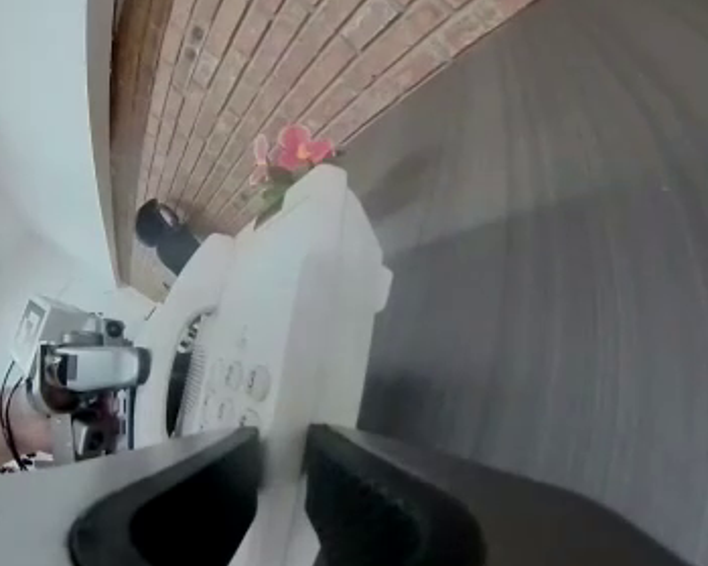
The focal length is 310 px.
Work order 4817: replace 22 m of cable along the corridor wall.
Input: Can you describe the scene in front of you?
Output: A white telephone with a handset and push buttons sits on a dark grey, wood-grained surface, just beyond a pair of black gripper fingers. Behind it are pinkish-red flowers, a dark object and a wall of reddish brick. At the left there is some silver and black mechanical equipment with cables near a pale wall.
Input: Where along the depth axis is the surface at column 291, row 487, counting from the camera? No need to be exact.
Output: 10cm
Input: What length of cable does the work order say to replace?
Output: The work order says to replace 22 m of cable.
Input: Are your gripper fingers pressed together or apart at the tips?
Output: The fingertips are apart, with a gap between them.
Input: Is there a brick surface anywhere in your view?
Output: Yes, there is.
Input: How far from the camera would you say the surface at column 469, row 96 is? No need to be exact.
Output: 36cm
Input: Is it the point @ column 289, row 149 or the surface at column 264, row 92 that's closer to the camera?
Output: the point @ column 289, row 149
